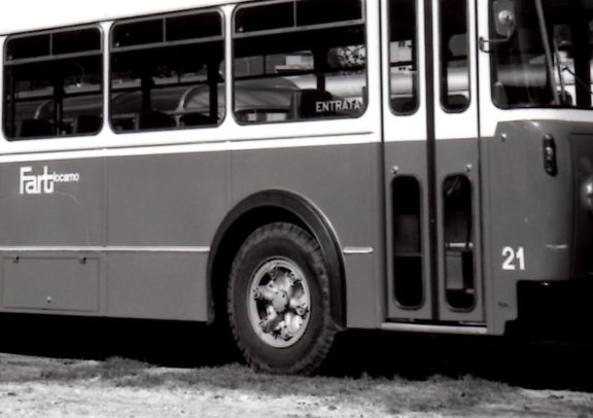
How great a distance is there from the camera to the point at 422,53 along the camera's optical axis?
375 inches

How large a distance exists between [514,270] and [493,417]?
1.08 m

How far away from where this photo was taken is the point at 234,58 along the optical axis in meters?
10.6

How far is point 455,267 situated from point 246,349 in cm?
188

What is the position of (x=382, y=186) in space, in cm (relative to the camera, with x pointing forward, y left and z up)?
(970, -58, 15)

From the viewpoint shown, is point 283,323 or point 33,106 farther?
point 33,106

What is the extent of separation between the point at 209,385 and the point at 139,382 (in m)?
0.62

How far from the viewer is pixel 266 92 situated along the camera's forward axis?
10.5m

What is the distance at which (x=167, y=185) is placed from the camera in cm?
1110

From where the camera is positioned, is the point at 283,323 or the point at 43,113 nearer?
the point at 283,323

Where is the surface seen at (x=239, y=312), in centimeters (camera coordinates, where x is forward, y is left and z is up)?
(1048, 42, -75)

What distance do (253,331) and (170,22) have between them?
8.26ft

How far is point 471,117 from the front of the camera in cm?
924

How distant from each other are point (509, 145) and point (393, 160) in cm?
94

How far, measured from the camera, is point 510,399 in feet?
29.6

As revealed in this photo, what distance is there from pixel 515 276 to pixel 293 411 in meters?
1.64

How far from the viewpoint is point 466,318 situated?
9206mm

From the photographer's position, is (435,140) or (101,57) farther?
(101,57)

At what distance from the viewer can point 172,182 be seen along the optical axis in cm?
1106

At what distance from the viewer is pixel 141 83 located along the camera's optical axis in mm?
11382

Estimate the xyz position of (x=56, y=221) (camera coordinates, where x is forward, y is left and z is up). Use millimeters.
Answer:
(11988, 2022, -111)
